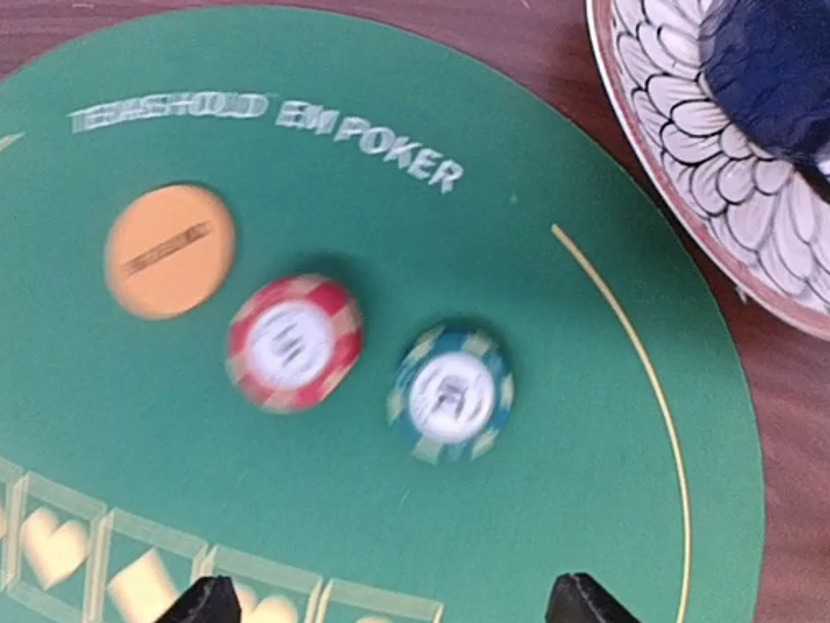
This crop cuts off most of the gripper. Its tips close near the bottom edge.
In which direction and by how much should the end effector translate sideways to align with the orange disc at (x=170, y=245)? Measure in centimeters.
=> Close to 8.3 cm left.
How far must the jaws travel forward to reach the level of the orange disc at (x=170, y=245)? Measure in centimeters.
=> About 13.1 cm.
